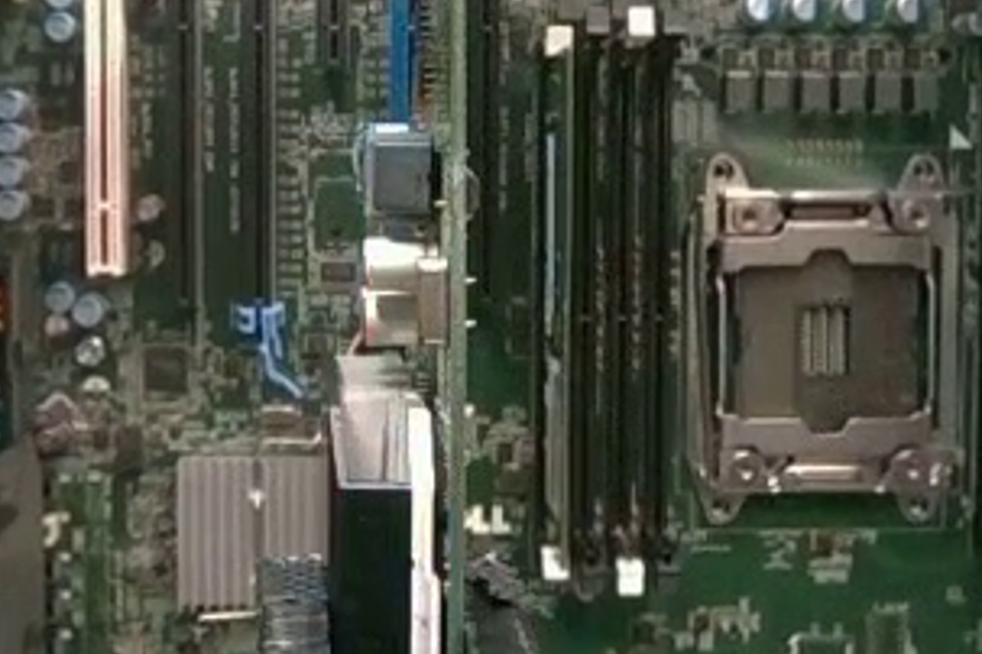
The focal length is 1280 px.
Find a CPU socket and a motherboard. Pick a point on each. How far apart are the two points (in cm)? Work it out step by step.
CPU socket: at (828, 318), depth ≈ 35.1 cm
Motherboard: at (782, 69), depth ≈ 35.2 cm
Difference across the image ≈ 7.0 cm
Depth difference = 35.2 − 35.1 = 0.1 cm
Total distance = √(difference across the image² + depth difference²) = √(7.0² + 0.1²) = 7.0 cm
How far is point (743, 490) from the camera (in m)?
0.35
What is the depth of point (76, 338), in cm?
35.2
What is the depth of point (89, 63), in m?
0.34
